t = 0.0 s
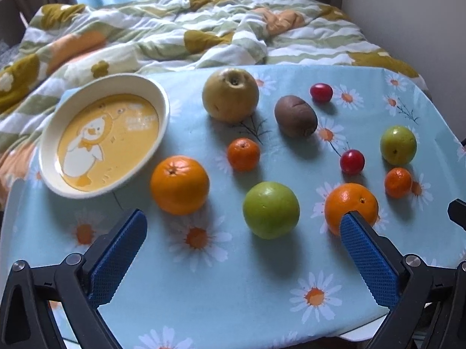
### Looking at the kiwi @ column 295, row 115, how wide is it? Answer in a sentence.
The real-world width of the kiwi @ column 295, row 115 is close to 4.7cm.

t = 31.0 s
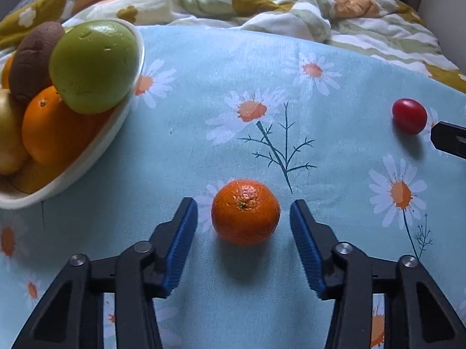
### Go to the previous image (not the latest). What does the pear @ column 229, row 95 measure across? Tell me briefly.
The pear @ column 229, row 95 has a width of 6.9cm.

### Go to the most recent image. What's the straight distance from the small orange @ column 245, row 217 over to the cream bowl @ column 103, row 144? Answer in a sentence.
The vector from the small orange @ column 245, row 217 to the cream bowl @ column 103, row 144 has a length of 9.4cm.

